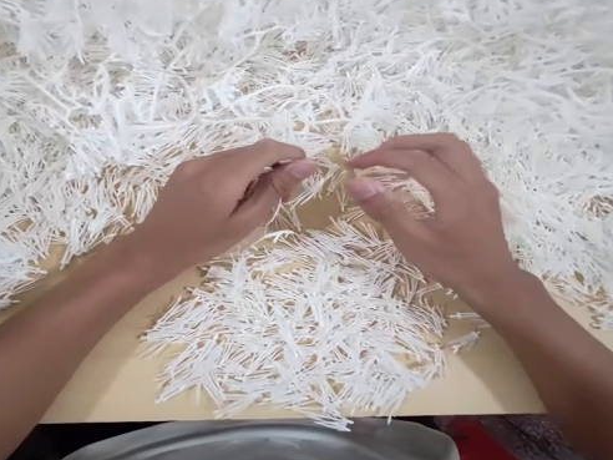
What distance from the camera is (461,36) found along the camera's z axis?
323mm

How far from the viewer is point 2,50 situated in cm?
24.1

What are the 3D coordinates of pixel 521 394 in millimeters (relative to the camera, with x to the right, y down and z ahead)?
(155, 159, 323)

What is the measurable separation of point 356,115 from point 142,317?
0.777ft

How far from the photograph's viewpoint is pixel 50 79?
0.237m

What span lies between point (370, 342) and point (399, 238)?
0.114 metres

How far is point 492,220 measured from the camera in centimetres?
23.7

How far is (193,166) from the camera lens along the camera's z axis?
0.694 feet

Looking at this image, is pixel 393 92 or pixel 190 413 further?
pixel 393 92

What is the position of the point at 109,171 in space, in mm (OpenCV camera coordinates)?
(-145, -57, 272)

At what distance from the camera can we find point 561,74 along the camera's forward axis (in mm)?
300

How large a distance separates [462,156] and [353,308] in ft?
0.498

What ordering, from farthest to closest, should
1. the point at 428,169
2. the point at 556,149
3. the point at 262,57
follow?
1. the point at 556,149
2. the point at 262,57
3. the point at 428,169

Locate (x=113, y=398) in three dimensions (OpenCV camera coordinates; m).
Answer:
(-0.129, 0.148, 0.256)

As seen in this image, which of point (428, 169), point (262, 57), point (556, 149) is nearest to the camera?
point (428, 169)

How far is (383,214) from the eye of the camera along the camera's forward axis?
0.755 ft

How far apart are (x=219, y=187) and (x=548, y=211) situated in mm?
279

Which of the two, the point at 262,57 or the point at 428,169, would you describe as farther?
the point at 262,57

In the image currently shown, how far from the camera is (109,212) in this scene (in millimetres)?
265

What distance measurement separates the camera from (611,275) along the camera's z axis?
0.340 metres

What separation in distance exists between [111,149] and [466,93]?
0.897ft

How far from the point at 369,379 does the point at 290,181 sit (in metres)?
0.190
